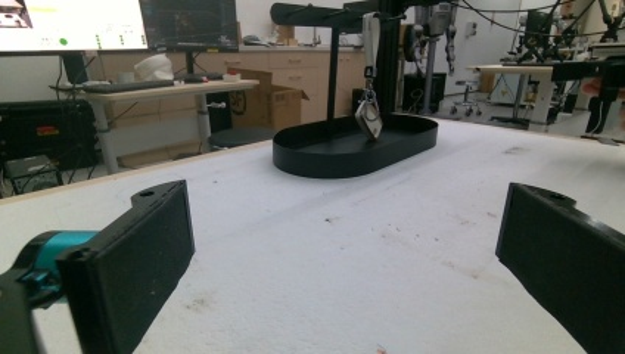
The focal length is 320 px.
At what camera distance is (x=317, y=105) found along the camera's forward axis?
311.4 centimetres

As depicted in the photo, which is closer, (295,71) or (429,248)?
(429,248)

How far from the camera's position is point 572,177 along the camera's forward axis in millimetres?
369

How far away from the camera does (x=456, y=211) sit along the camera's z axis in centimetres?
29.3

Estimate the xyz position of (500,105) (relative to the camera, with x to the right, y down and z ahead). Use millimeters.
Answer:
(2241, -856, 3799)

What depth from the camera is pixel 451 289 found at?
0.196m

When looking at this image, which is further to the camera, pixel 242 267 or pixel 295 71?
pixel 295 71

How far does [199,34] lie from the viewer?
1.815m

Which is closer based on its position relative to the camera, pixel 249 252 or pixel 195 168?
pixel 249 252

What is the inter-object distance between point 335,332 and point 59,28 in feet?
5.584

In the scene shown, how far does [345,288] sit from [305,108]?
2908mm

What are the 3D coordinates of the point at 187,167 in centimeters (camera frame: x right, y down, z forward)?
(-16.1, -1.3, 41.3)

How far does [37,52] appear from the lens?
50.24 inches

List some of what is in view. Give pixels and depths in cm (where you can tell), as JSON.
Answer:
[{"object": "tag", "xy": [369, 120]}, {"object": "tray", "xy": [332, 161], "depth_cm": 36.5}]

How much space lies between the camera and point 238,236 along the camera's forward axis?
25.5 centimetres

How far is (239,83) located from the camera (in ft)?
5.326

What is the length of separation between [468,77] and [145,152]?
3745 millimetres

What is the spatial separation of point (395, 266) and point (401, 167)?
208mm
